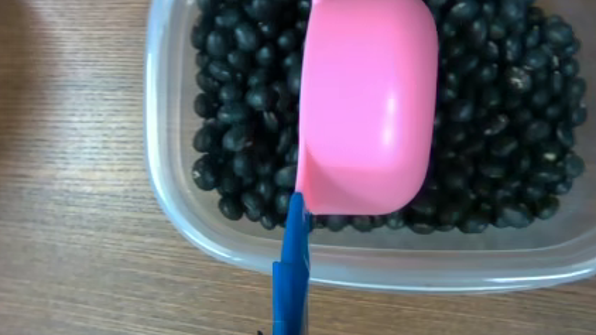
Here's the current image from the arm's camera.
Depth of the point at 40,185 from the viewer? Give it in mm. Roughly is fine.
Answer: 238 mm
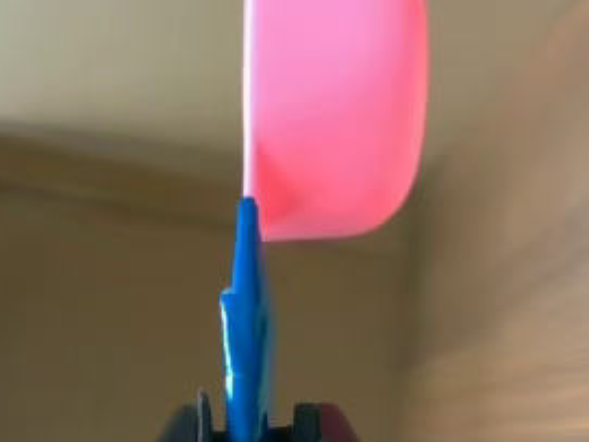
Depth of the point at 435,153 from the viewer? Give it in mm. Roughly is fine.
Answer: 960 mm
